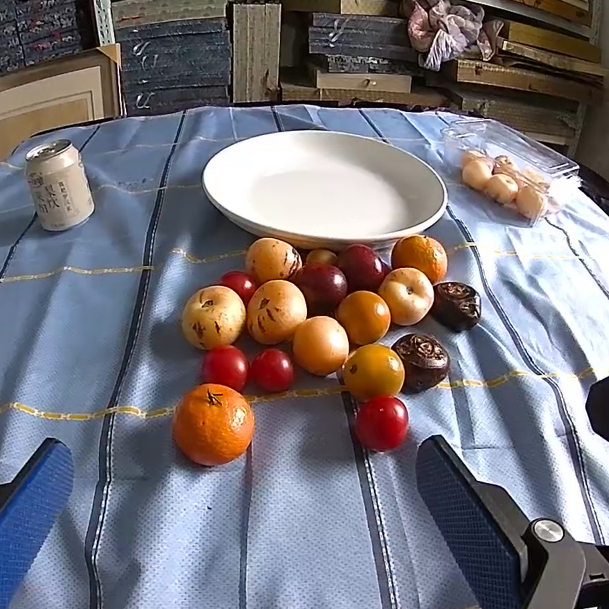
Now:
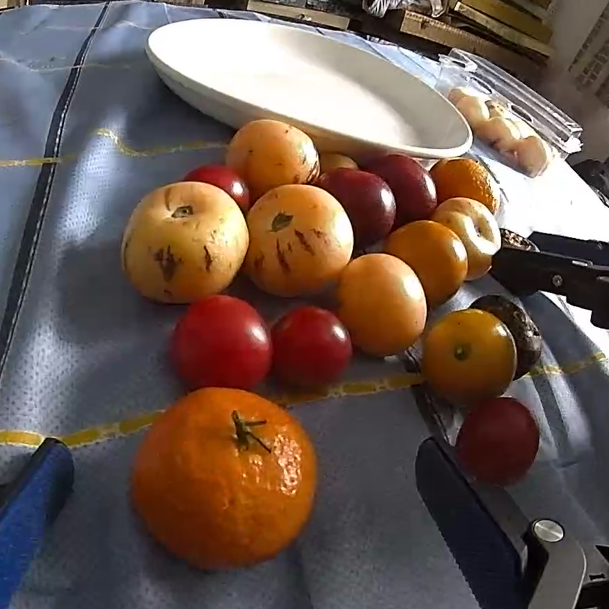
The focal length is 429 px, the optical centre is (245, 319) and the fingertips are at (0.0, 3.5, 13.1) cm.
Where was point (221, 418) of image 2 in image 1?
[206, 393]
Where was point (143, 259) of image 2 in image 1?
[188, 328]
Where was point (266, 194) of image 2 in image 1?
[261, 286]
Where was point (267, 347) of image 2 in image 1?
[244, 370]
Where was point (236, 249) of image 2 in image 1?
[234, 321]
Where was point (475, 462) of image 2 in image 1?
[362, 432]
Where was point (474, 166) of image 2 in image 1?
[421, 242]
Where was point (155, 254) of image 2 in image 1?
[193, 326]
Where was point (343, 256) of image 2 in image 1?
[295, 320]
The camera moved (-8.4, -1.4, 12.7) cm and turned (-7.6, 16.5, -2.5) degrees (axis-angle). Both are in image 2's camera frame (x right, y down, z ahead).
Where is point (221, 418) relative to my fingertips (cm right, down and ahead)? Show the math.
In image 1: (206, 393)
Lens distortion: small
Without the rotation = (206, 393) rotated by (7.6, -16.5, 2.5) degrees = (74, 334)
Parallax in x = 74 - 221 = -147 px
Pixels from centre = 74 - 245 = -171 px
Depth = (focal length * move right - pixels from centre * move ahead) / parallax = (429 * (-8.4) - (-171) * 12.7) / (-147) = (-3603.6 - (-2171.7)) / (-147) = -1431.9 / (-147) = 9.7 cm
Right of the camera = (x - centre x) * depth / focal length = (221 - 245) * 9.7 / 429 = -0.5 cm
Down from the camera = (y - centre y) * depth / focal length = (418 - 319) * 9.7 / 429 = 2.2 cm
From the fingertips = (right, down, depth) - fingertips = (-0.5, 2.2, 9.7) - (0.0, 3.5, 13.1) = (-0.5, -1.3, -3.4) cm
Would closing now pinch that exact spot? no
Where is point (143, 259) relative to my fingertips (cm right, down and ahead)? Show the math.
In image 1: (188, 328)
Lens distortion: small
Without the rotation = (188, 328) rotated by (7.6, -16.5, 2.5) degrees = (53, 263)
Parallax in x = 53 - 143 = -90 px
Pixels from centre = 53 - 245 = -192 px
Depth = (focal length * move right - pixels from centre * move ahead) / parallax = (429 * (-8.4) - (-192) * 12.7) / (-90) = (-3603.6 - (-2438.4)) / (-90) = -1165.2 / (-90) = 12.9 cm
Right of the camera ~ -3.2 cm
Down from the camera ~ -1.9 cm
From the fingertips = (right, down, depth) - fingertips = (-3.2, -1.9, 12.9) - (0.0, 3.5, 13.1) = (-3.2, -5.4, -0.2) cm
Would closing now pinch that exact spot? no
